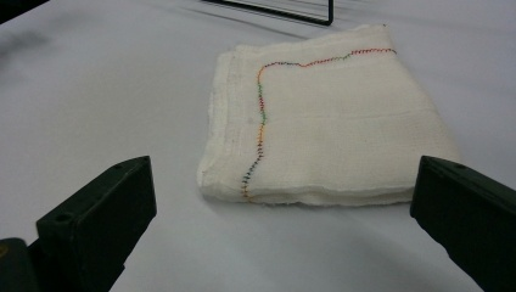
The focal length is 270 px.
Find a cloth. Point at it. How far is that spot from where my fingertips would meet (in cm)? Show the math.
Where the fingertips would meet: pixel (278, 161), depth ≈ 11.2 cm
Cloth: pixel (326, 124), depth ≈ 16.2 cm
Forward = object depth - fingertip depth = 16.2 - 11.2 = 5.0 cm
Right of the fingertips ≈ 3.3 cm
Down from the fingertips ≈ -1.9 cm
Total distance = sqrt(forward^2 + right^2 + down^2) = sqrt(5.0^2 + 3.3^2 + (-1.9)^2) = 6.3 cm
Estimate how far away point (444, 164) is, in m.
0.08
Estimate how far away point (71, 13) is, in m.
0.43
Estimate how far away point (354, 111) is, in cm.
16.5
